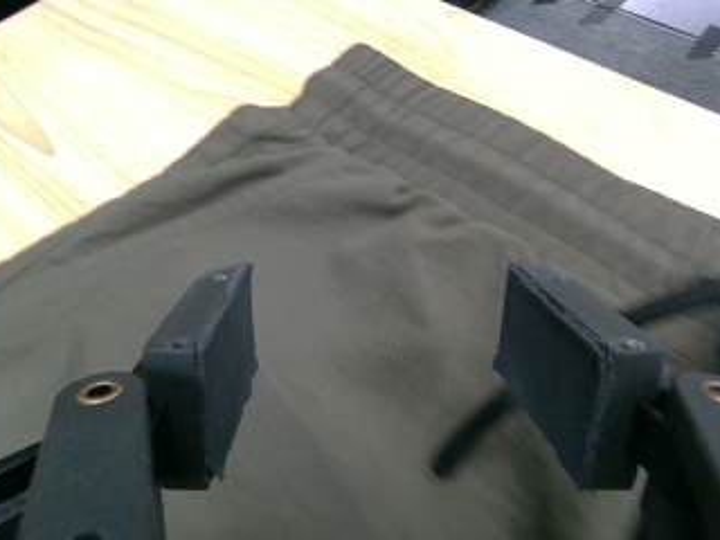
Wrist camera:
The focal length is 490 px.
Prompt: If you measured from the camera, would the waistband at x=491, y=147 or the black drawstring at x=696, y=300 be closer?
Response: The black drawstring is nearer.

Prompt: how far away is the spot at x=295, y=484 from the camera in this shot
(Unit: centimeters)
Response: Looks like 13.5 centimeters.

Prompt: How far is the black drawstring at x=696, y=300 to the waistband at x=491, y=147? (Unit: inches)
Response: Somewhere around 3.2 inches.

